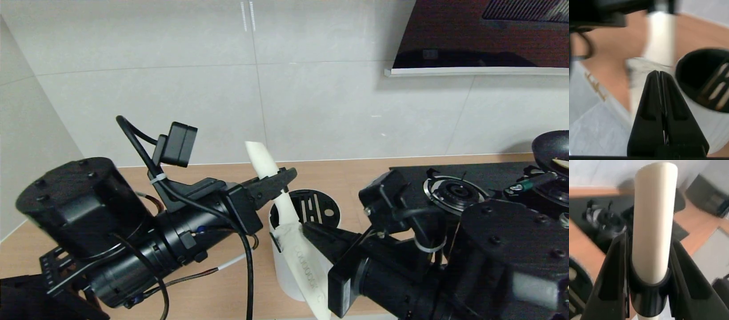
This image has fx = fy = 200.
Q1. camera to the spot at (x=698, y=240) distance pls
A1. 1.16 m

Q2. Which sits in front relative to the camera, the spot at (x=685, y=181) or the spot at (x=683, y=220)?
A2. The spot at (x=683, y=220)

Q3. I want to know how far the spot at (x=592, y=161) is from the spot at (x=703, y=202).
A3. 1.14 m

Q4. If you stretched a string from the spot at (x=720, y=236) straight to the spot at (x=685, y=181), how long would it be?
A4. 0.62 m

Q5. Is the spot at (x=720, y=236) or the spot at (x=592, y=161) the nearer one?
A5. The spot at (x=592, y=161)

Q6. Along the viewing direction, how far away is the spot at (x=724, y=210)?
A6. 1.80 m

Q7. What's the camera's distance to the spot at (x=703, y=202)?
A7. 1.73 m

